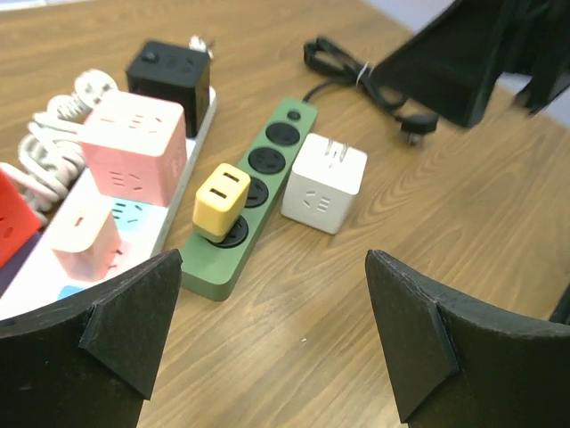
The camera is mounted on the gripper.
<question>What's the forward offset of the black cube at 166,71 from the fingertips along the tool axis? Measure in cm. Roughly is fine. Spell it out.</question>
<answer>Twenty centimetres</answer>
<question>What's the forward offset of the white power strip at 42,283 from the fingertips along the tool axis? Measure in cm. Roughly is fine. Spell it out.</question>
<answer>Three centimetres</answer>
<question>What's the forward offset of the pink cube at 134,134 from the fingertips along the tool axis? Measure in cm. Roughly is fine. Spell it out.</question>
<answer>Twelve centimetres</answer>
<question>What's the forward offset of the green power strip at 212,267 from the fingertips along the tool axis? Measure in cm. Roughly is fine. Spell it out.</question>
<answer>Six centimetres</answer>
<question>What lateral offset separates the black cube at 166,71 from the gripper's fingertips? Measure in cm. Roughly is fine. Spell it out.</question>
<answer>Left: ten centimetres</answer>
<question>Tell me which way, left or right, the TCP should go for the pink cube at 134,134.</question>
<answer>Left</answer>
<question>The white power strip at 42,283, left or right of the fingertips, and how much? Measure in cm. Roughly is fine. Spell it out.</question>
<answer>Left: sixteen centimetres</answer>
